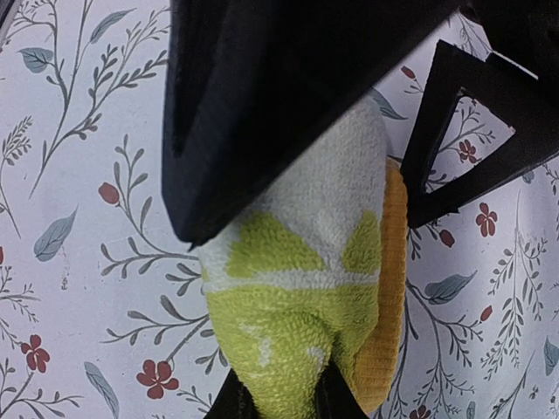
What depth does the camera see the surface at <224, 290> at?
Approximately 6.7 centimetres
So how far away from us is the surface at <289, 353> in this picture?
Approximately 6.2 centimetres
Please tell me the depth of the surface at <145, 243> as seen from the camera.
Approximately 10.6 centimetres
What's the z-distance of the surface at <474, 239> from the camera?
Approximately 12.3 centimetres
Depth of the surface at <493, 90> from the viewer?
Approximately 8.3 centimetres
The surface at <28, 208> is how far from the camera?
Approximately 10.0 centimetres
At what distance from the camera does the surface at <437, 274> appear?
Approximately 11.9 centimetres
